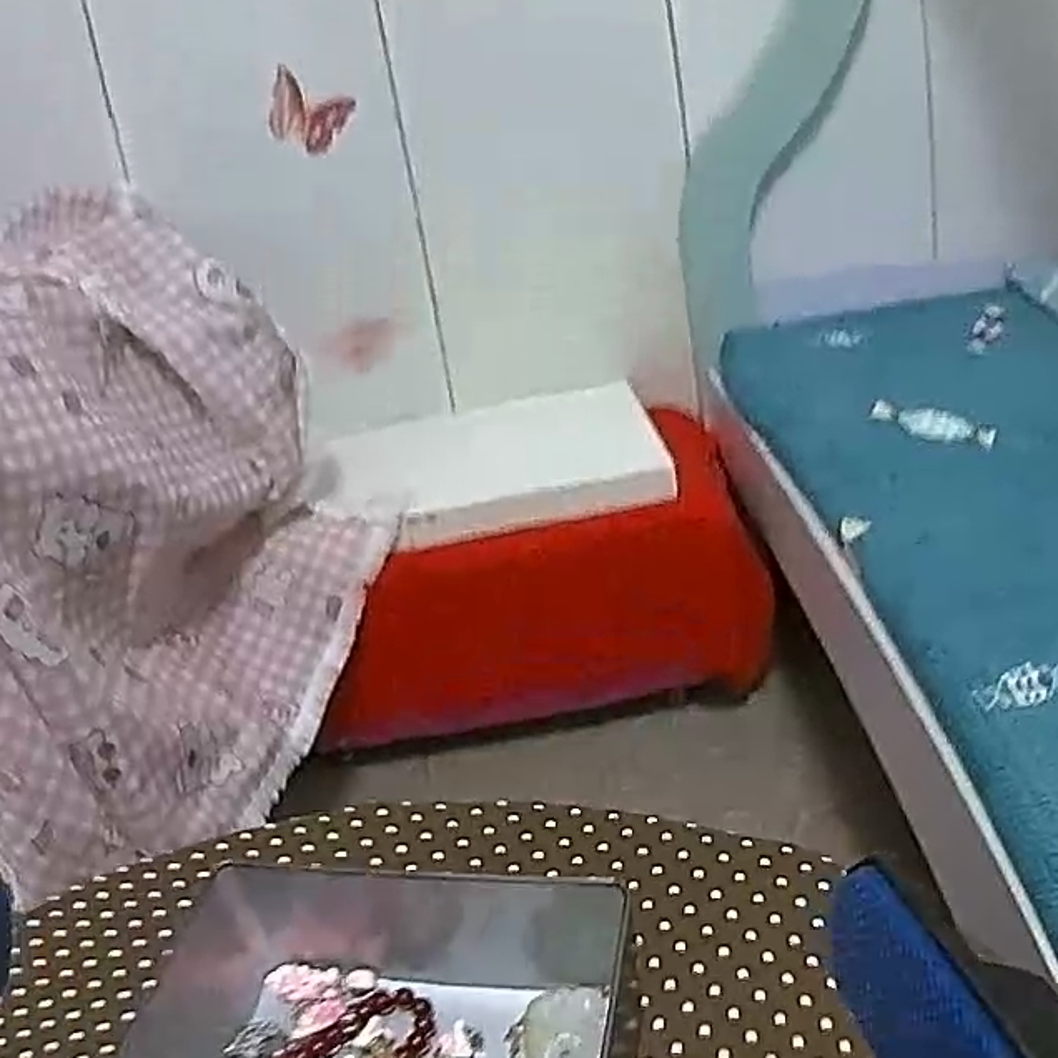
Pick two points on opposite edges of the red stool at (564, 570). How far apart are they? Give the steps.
Actual size ≈ 50.7 cm
Opposite edges: (368, 599), (753, 543)
Apparent size = √((753 − 368)² + (599 − 543)²) = 389 px
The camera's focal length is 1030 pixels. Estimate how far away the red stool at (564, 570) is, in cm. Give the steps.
Depth = focal length × actual size ÷ apparent size = 1030 × 50.7 ÷ 389 = 134.2 cm
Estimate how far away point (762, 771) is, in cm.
132.3
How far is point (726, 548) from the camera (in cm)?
129.0
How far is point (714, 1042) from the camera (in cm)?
31.1
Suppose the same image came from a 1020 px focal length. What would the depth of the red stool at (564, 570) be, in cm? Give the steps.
Depth = focal length × actual size ÷ apparent size = 1020 × 50.7 ÷ 389 = 132.9 cm
